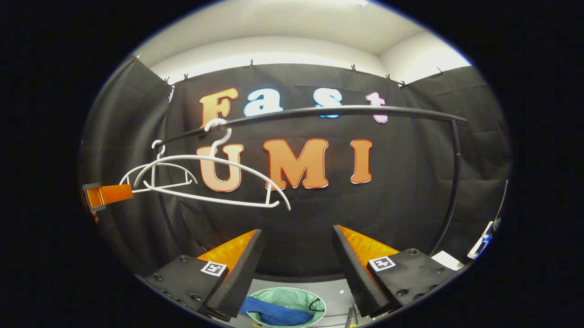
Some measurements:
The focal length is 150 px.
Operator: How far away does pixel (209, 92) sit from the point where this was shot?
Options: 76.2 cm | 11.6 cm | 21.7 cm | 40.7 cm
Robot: 76.2 cm
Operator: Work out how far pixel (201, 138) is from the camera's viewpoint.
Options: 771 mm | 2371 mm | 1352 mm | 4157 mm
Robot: 771 mm
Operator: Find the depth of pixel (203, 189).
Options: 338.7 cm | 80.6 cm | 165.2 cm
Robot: 80.6 cm
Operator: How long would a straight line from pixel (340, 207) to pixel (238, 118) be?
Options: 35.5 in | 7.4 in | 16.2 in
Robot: 35.5 in
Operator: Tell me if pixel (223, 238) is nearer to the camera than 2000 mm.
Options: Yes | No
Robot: Yes
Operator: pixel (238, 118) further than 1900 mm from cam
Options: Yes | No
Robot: No
